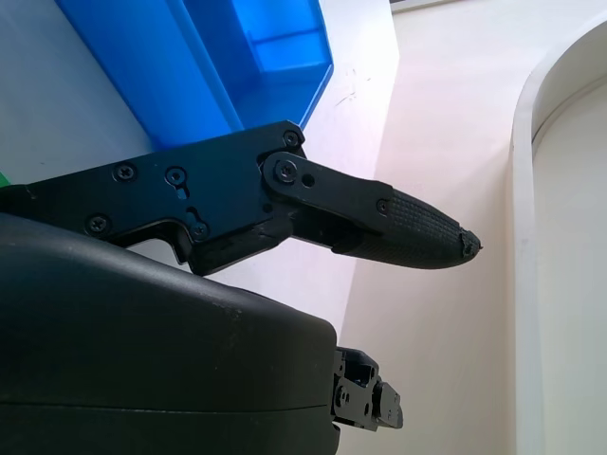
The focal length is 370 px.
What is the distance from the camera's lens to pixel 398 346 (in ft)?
2.668

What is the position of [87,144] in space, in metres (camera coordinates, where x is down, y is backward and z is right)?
(-0.045, -0.197, -0.119)

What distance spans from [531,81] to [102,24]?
86.6cm

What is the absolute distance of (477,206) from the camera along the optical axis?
0.845 m

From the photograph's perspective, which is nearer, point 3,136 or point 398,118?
point 3,136

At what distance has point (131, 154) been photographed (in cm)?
22.1

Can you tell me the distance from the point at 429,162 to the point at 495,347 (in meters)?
0.451

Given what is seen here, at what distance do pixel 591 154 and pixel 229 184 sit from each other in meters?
1.005

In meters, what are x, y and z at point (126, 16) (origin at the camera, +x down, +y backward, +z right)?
(-0.099, -0.172, -0.086)

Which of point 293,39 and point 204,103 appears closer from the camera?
point 204,103

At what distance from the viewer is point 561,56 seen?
0.792 meters

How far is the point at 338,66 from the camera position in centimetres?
51.1

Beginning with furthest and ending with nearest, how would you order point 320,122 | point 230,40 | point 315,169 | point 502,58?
point 502,58 → point 320,122 → point 230,40 → point 315,169

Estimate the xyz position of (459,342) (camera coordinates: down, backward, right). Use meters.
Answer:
(0.237, -0.768, 0.307)

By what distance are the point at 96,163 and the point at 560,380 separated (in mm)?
823

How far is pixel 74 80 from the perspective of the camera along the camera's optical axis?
19.0 cm

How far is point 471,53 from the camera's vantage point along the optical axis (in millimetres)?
974

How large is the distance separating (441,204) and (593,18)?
0.499 metres

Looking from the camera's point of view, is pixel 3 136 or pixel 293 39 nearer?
pixel 3 136

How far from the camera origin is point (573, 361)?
691 mm

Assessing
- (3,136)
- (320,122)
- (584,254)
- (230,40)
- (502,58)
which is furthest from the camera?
(502,58)

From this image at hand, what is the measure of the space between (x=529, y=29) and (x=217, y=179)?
44.08 inches

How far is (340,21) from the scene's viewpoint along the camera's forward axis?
0.515 metres
